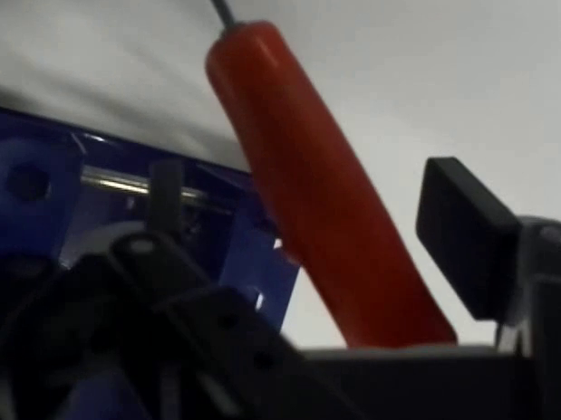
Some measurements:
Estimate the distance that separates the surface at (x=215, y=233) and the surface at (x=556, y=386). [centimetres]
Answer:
22.7
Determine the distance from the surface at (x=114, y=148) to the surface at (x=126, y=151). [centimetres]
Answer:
0.5
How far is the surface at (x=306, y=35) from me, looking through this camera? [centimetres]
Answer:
31.1
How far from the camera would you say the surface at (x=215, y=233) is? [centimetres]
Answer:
30.0
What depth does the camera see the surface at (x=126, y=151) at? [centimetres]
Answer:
28.8
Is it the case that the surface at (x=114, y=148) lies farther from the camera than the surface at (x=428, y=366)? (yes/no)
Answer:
Yes.
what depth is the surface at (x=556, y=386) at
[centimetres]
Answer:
8.2
